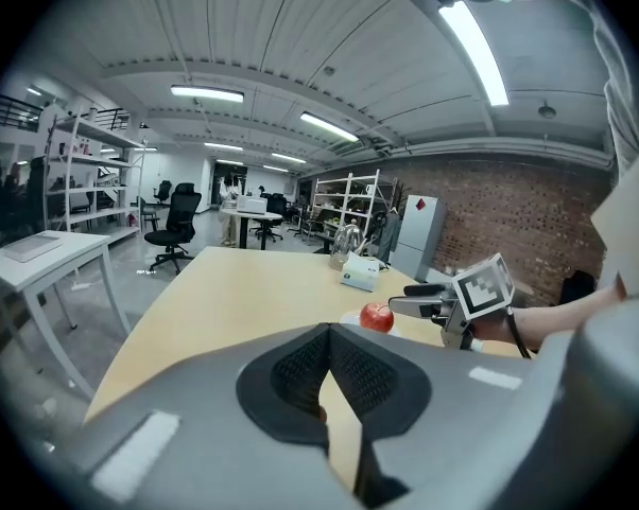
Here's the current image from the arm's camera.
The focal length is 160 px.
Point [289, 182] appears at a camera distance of 5.25 m.
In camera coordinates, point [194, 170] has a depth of 4.33 m.
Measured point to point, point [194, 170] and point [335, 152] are 4.76 m apart.
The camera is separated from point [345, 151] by 3.72 m.
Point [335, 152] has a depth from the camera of 3.95 m.
